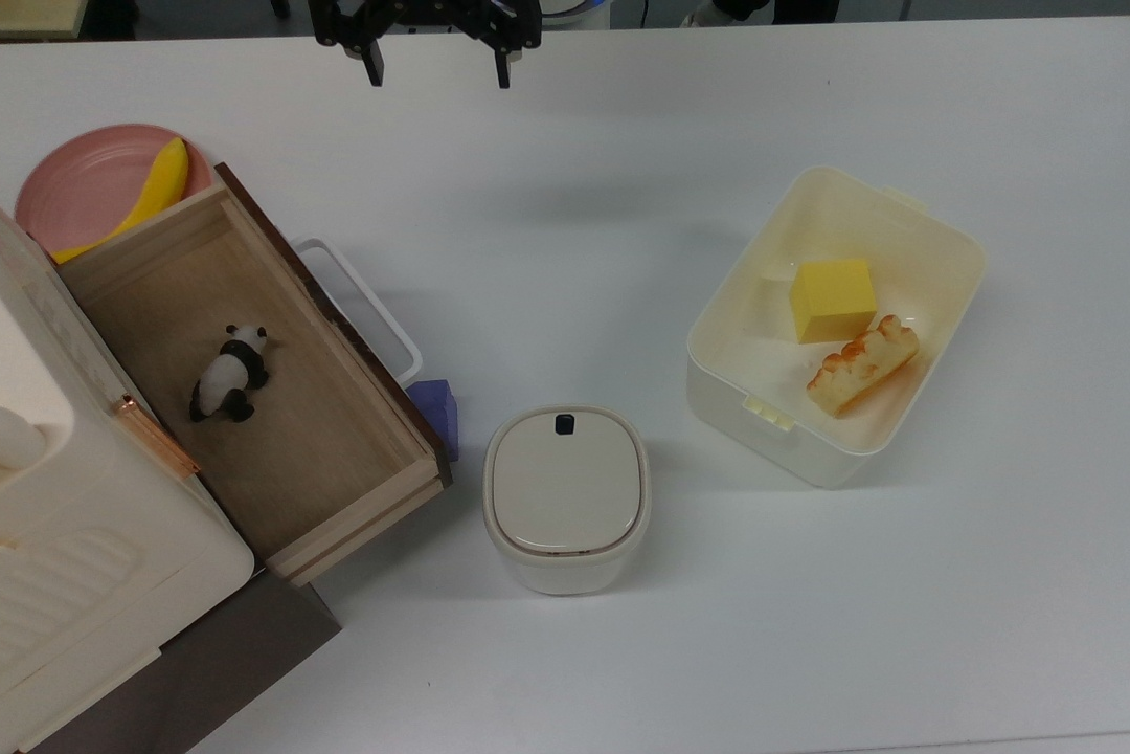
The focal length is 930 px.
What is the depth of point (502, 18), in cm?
63.8
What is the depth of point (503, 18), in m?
0.64
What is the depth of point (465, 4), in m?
0.60
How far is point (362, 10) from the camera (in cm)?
63.3
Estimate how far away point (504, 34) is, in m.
0.64
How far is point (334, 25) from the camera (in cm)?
62.3
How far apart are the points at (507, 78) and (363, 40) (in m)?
0.10
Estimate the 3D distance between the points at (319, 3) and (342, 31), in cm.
3.3
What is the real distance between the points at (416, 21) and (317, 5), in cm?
6.3
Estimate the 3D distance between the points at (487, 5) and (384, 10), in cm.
7.0
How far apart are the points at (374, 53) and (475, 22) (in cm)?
9.3
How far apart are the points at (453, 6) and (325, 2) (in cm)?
8.2
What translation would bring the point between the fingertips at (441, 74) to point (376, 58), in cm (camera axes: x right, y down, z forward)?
-4.3, -0.6, -1.8
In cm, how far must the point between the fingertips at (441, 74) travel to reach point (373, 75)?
4.9
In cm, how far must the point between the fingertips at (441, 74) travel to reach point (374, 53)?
4.9
